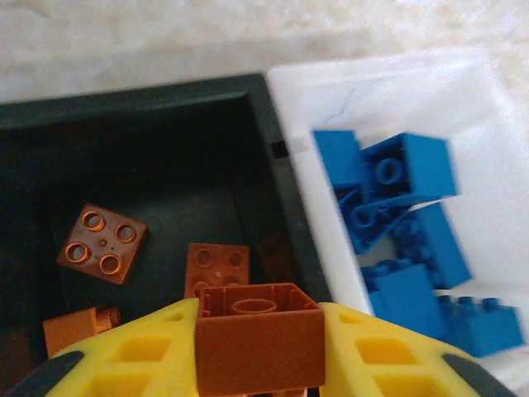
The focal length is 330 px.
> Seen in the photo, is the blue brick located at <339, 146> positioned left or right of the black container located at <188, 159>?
right
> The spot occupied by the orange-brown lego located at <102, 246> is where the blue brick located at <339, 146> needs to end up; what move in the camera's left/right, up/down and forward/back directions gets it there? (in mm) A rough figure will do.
left 120, down 52, back 30
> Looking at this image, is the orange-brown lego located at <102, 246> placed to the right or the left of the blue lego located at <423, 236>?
left
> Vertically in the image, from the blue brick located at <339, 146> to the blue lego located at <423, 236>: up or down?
down
